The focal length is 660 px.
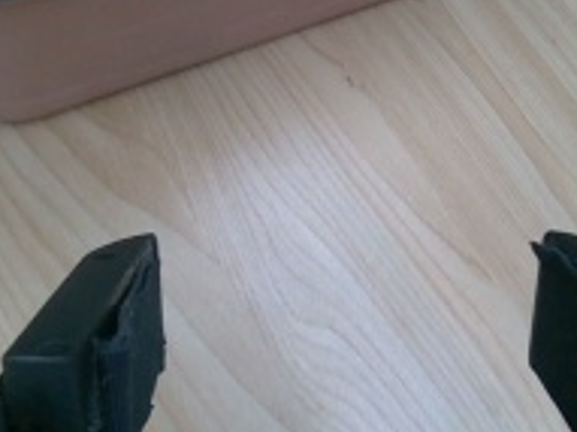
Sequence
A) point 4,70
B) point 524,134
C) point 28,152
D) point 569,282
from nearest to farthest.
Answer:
point 569,282 < point 4,70 < point 28,152 < point 524,134

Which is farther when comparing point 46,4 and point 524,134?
point 524,134

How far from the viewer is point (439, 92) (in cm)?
30.5

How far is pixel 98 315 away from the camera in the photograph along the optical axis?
2.95 inches

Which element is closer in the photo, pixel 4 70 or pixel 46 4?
pixel 46 4

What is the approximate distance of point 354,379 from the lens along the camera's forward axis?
23.6cm

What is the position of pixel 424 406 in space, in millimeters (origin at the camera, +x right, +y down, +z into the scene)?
(50, 69, 237)

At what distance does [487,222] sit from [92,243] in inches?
6.36

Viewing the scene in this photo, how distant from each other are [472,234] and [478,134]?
5.2cm

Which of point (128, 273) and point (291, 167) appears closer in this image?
point (128, 273)

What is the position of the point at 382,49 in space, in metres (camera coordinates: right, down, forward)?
(0.044, -0.078, 0.309)

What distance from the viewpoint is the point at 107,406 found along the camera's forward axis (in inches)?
2.87

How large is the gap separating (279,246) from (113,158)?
72 mm

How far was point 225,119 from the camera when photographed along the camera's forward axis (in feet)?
0.89

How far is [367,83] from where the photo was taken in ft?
0.98

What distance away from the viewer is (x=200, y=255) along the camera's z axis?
244 mm

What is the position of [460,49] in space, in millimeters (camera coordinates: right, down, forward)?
(84, -81, 321)

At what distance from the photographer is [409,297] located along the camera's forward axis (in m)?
0.26

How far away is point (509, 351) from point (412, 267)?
5.0 cm

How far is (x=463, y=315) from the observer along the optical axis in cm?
25.7

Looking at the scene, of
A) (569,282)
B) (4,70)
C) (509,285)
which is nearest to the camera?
(569,282)

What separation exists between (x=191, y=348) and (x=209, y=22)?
0.403 feet

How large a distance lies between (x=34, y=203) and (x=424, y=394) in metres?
0.16
